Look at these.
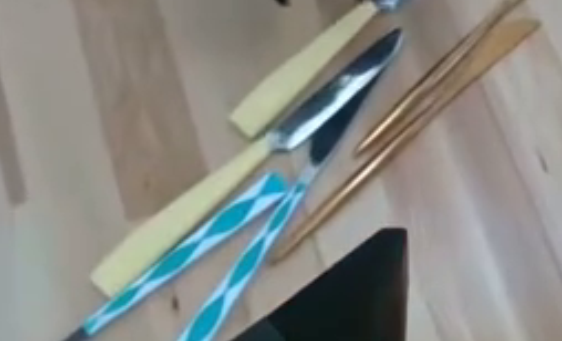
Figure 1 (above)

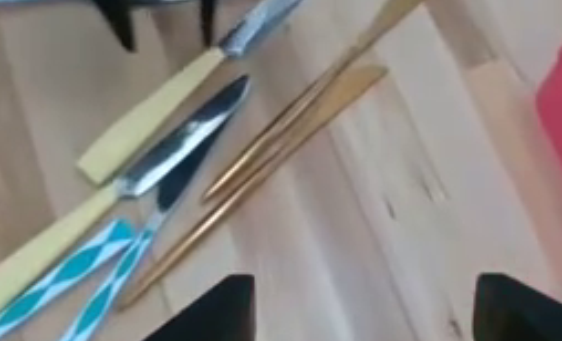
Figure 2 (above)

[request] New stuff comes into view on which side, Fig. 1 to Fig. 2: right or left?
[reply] right
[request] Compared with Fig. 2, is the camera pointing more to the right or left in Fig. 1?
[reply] left
